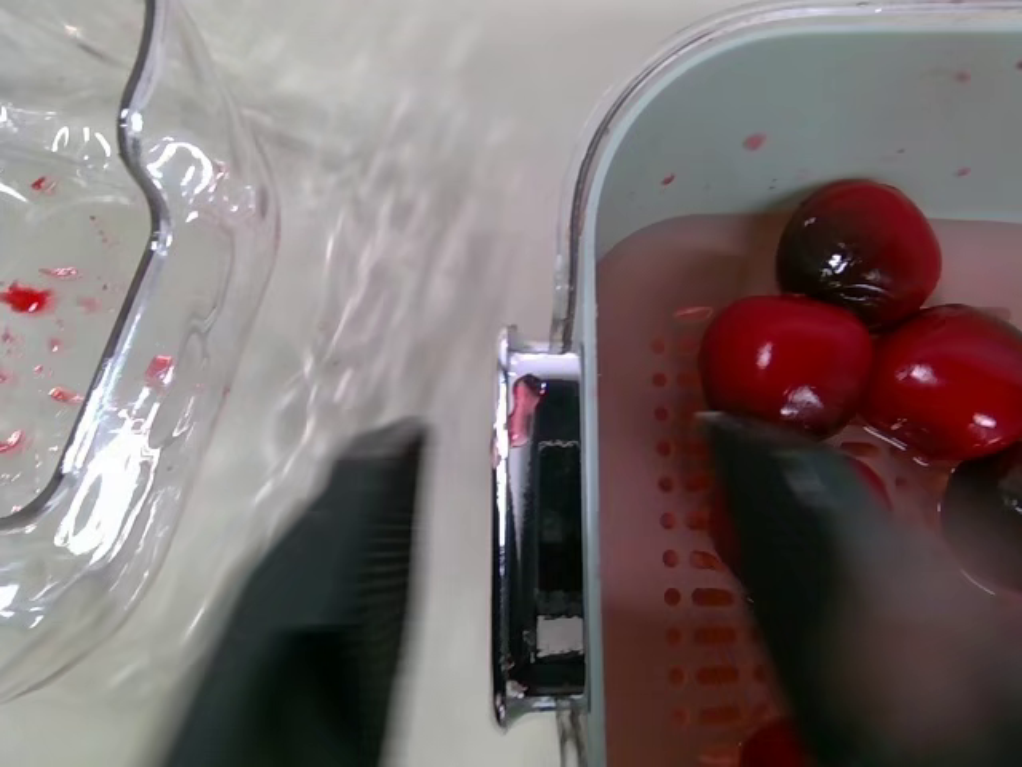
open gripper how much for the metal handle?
Approximately 12 millimeters.
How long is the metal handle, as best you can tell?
Looks like 47 millimeters.
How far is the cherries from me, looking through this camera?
Estimated at 115 millimeters.
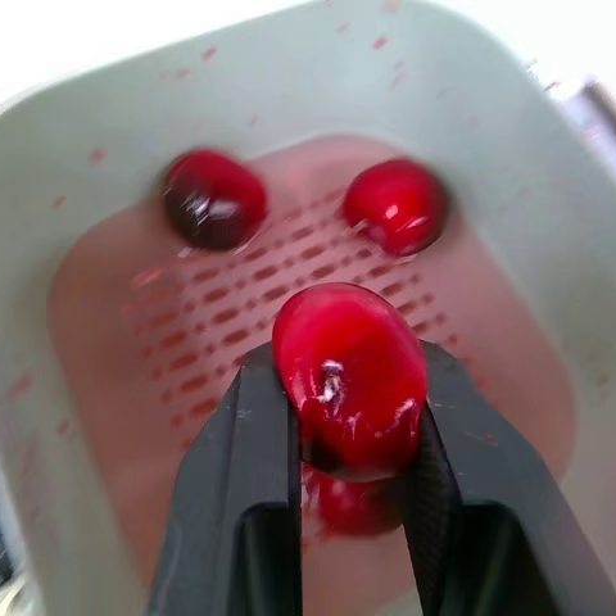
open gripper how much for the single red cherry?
Approximately 20 millimeters.
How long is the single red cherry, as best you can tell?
Looks like 31 millimeters.
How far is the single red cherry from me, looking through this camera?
Estimated at 70 millimeters.
